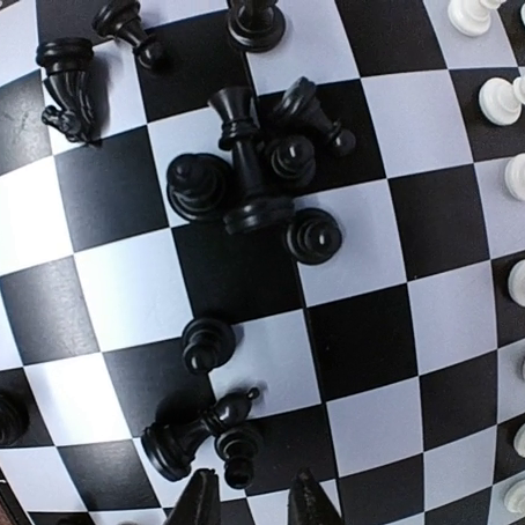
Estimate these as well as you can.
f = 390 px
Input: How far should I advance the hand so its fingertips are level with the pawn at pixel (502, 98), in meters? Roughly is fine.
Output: About 0.05 meters.
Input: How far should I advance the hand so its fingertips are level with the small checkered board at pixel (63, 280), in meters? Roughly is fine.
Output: About 0.04 meters.
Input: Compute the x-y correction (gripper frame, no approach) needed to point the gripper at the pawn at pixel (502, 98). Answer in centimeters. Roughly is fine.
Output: Move the gripper 8 centimeters right and 10 centimeters up.
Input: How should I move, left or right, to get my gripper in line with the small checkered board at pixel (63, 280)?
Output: Left, I think.
